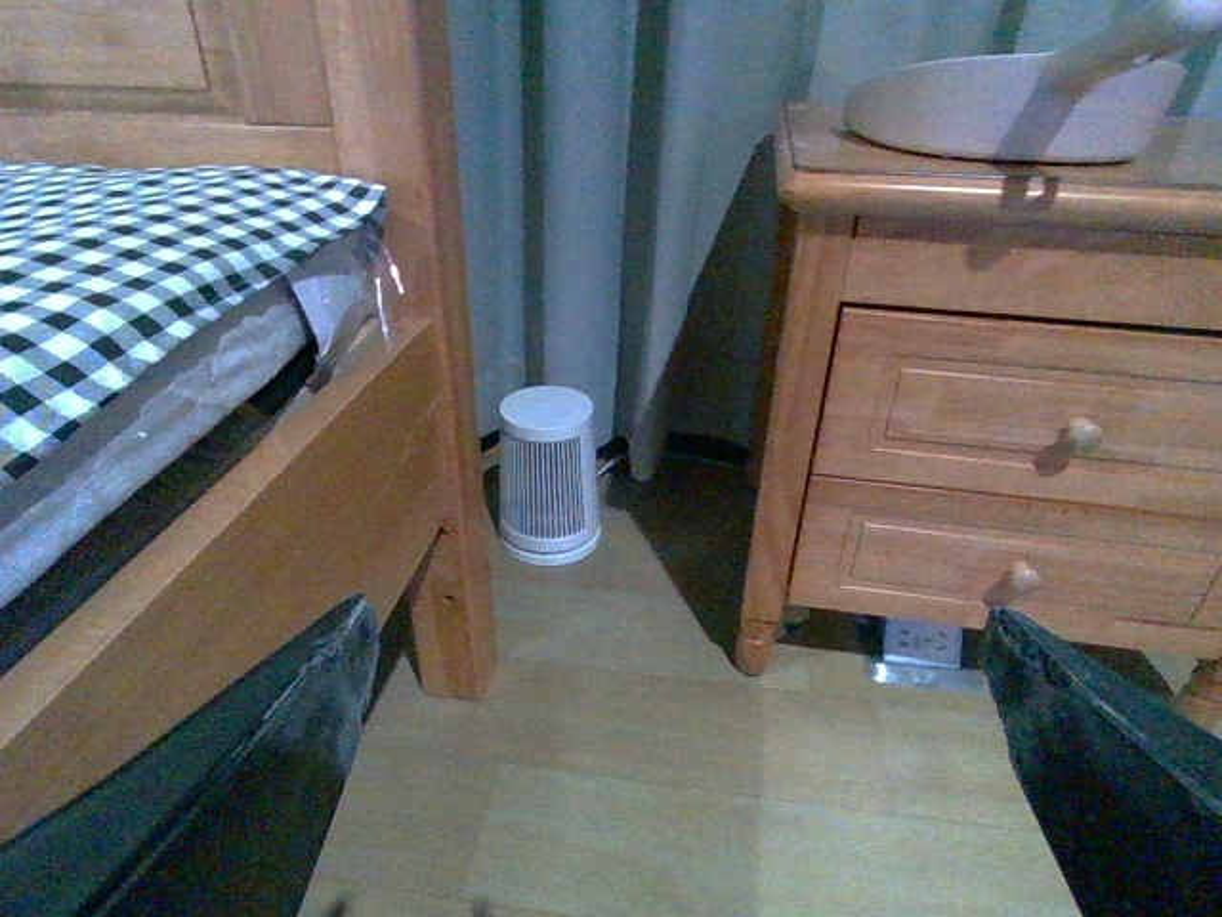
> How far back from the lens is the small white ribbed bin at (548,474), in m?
I'd estimate 0.877 metres.
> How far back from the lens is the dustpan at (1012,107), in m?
I'd estimate 0.496 metres.
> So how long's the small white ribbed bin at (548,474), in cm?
21.5 centimetres.
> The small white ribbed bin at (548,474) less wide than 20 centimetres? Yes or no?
Yes
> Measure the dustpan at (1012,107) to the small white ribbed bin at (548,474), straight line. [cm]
It comes to 56.3 centimetres.
